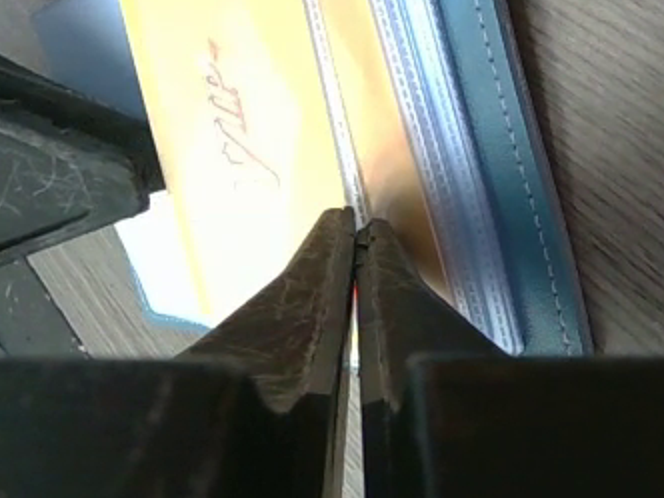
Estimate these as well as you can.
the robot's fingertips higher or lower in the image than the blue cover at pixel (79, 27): Lower.
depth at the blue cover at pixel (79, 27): 21.0 cm.
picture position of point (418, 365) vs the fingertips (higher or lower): Lower.
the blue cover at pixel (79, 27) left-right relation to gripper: Left.
